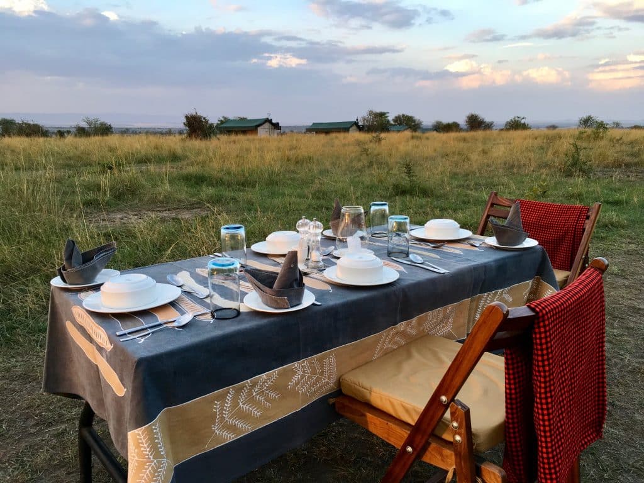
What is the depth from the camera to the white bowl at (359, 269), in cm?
158.9
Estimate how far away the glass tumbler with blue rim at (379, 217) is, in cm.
239.1
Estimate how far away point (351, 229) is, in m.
1.929
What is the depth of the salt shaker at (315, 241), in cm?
186.0
